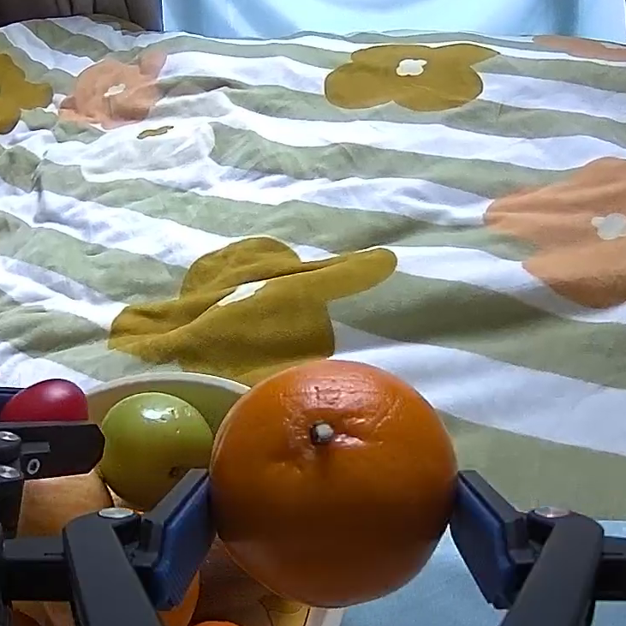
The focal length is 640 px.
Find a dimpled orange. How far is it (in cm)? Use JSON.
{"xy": [332, 471], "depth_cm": 11.8}
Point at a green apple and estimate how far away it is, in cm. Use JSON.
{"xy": [157, 437], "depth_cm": 26.4}
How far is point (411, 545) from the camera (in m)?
0.121
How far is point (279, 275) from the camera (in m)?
0.691
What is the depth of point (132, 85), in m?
1.147
